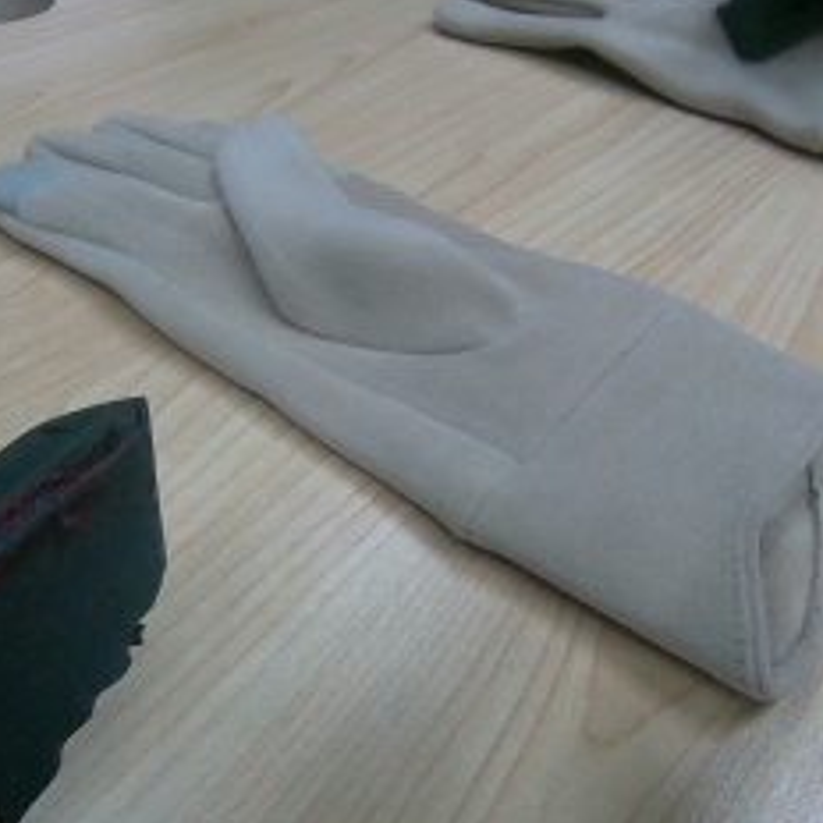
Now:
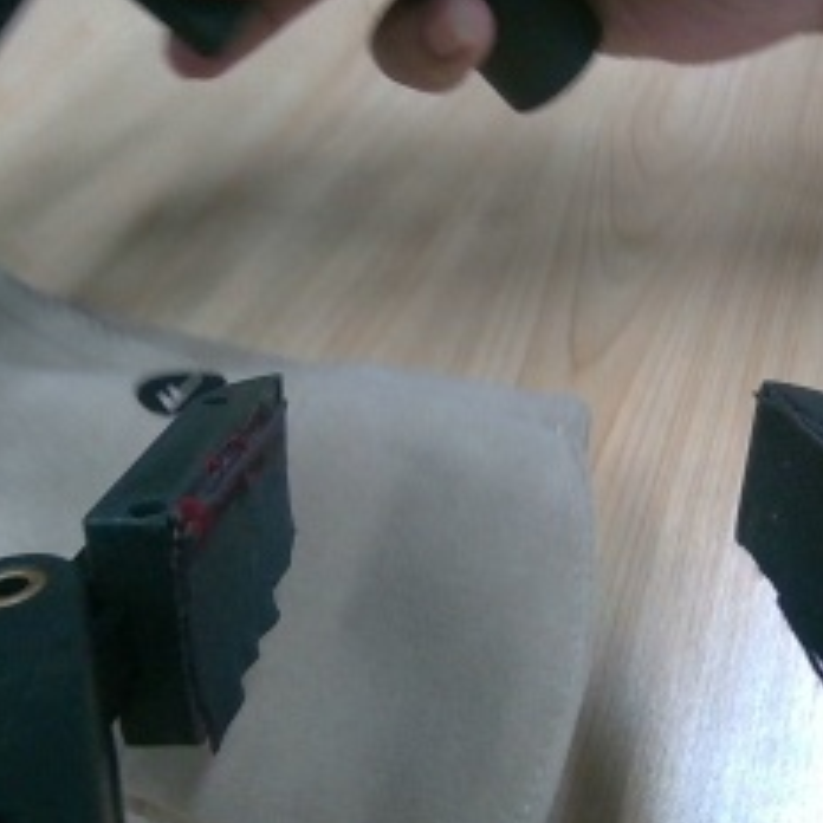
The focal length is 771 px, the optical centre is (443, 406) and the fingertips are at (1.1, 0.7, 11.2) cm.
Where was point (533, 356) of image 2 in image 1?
[808, 322]
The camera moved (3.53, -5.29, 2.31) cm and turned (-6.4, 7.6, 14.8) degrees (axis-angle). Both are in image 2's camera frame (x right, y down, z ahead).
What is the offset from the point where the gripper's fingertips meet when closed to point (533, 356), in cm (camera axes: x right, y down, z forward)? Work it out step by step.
Same point in image 1: (808, 322)
Lens distortion: small
Corrected for the turn = (808, 322) rotated by (6.4, -7.6, -14.8) degrees = (655, 165)
Parallax in y = 165 − 356 = -191 px
Pixels from centre = 165 − 406 = -241 px
Depth = (focal length × move down − pixels from centre × move ahead) / parallax = (771 × (-5.29) − (-241) × 2.31) / (-191) = (-4078.59 − (-556.71)) / (-191) = -3521.88 / (-191) = 18.4 cm
Right of the camera = (x − centre x) × depth / focal length = (533 − 443) × 18.4 / 771 = 2.1 cm
Down from the camera = (y − centre y) × depth / focal length = (356 − 406) × 18.4 / 771 = -1.2 cm
From the fingertips = (right, down, depth) − fingertips = (2.1, -1.2, 18.4) − (1.1, 0.7, 11.2) = (1.0, -1.9, 7.2) cm
Between the fingers? no
